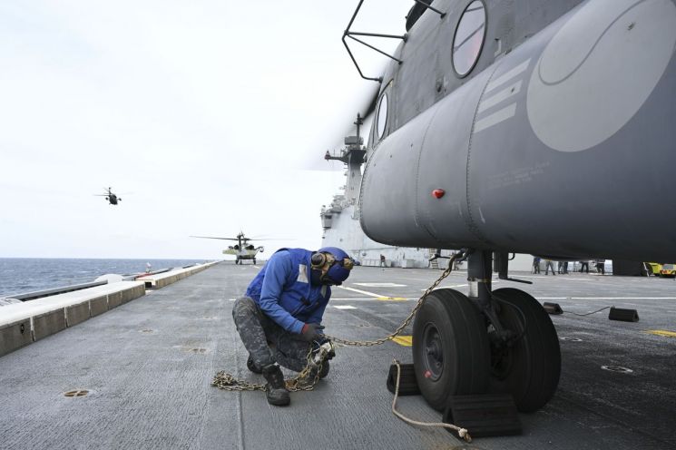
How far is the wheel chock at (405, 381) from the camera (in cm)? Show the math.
Opposite edges: (386, 385), (418, 385)
True size ≈ 27.2 cm
Apparent size = 418 − 386 = 32 px
Focal length ≈ 420 px
Distance from the camera = focal length × true size / apparent size = 420 × 27.2 / 32 = 357.0 cm
